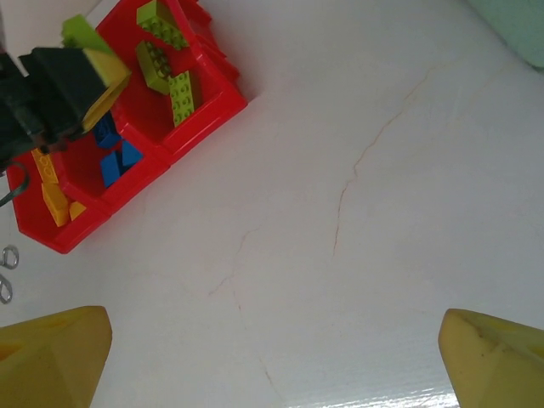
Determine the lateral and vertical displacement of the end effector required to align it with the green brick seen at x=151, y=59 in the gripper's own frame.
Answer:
left 15.1 cm, then up 4.8 cm
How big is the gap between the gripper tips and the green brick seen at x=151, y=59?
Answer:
40.6 cm
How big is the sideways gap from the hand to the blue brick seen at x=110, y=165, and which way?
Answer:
left 21.1 cm
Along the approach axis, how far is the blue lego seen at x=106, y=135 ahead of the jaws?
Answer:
37.7 cm
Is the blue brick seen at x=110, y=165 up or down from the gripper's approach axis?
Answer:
down
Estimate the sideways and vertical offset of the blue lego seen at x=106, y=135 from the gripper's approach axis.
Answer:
left 22.9 cm, then down 4.8 cm
